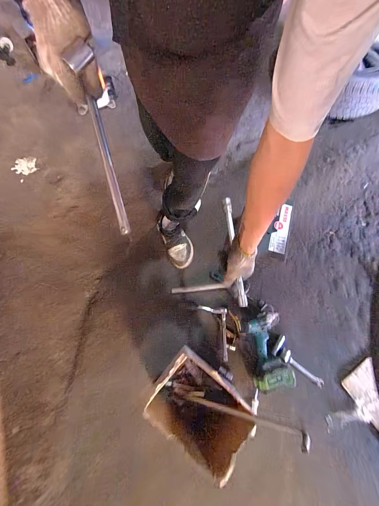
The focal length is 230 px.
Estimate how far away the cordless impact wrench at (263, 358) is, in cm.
88.4
